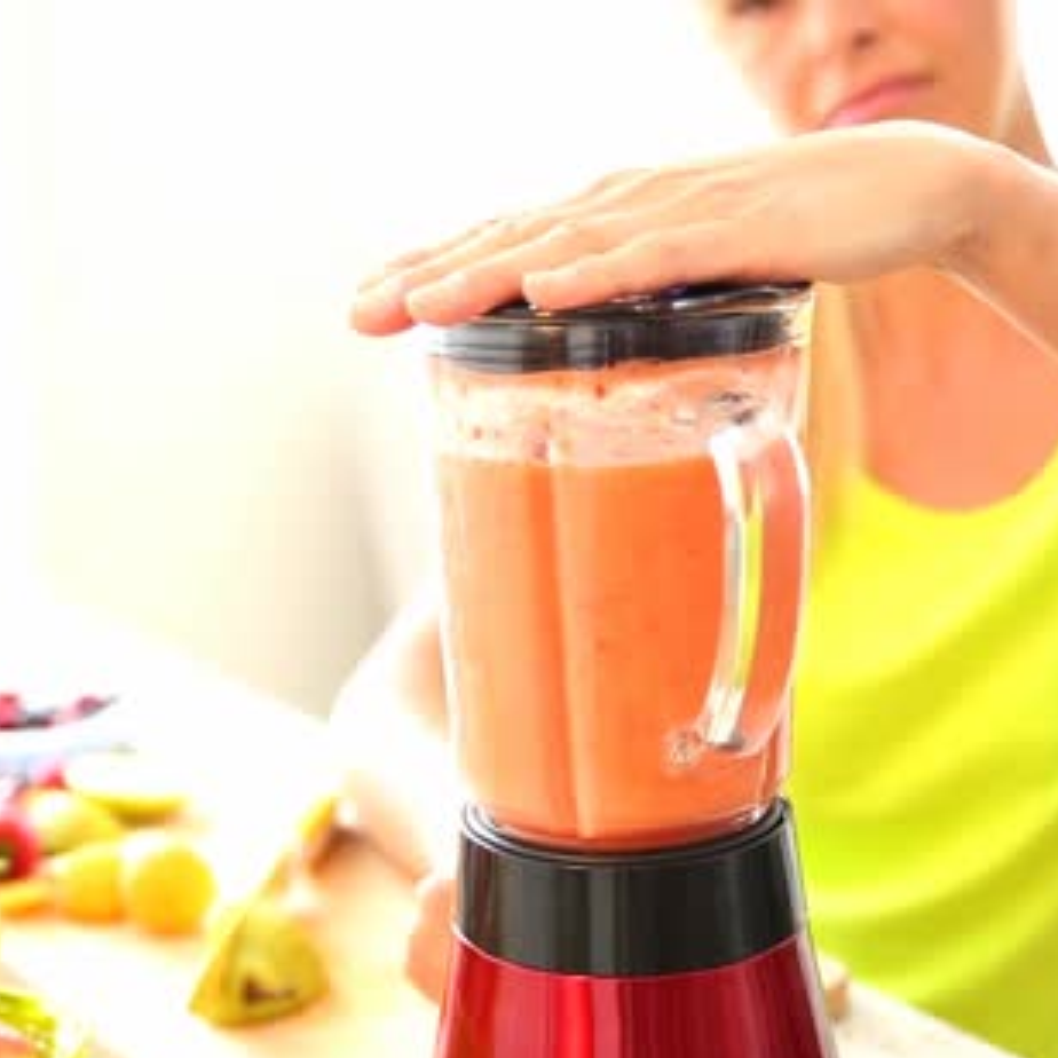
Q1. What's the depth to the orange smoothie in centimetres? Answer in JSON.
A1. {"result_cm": 101.4}

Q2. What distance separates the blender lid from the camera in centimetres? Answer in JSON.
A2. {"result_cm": 98.4}

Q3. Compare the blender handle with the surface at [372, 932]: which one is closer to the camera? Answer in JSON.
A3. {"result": "blender handle"}

